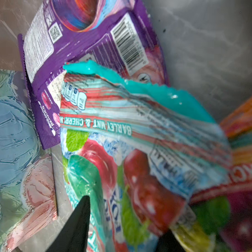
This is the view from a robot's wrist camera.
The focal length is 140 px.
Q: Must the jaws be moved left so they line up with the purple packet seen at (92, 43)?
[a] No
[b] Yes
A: [b] Yes
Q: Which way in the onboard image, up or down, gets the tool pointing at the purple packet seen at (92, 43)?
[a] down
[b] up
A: [b] up
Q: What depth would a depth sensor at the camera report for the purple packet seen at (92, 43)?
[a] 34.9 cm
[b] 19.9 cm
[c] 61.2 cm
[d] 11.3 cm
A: [d] 11.3 cm
